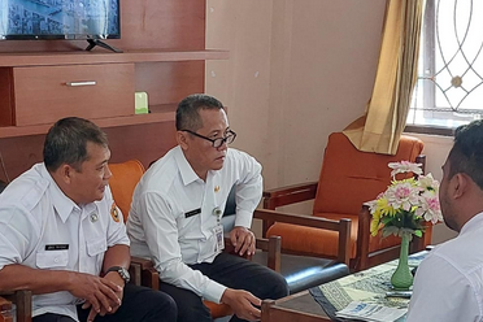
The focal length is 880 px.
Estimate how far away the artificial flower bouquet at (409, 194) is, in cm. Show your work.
Edge pixels: (403, 160), (403, 236)
Real size ≈ 29.4 cm
Size in pixels = 236 - 160 = 76 px
Distance = focal length · real size / size in pixels = 880 · 29.4 / 76 = 340.4 cm
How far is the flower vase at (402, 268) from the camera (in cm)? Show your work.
Edge pixels: (403, 234), (402, 291)
Real size ≈ 21.8 cm
Size in pixels = √((403 - 402)² + (291 - 234)²) = 57 px
Distance = focal length · real size / size in pixels = 880 · 21.8 / 57 = 336.6 cm
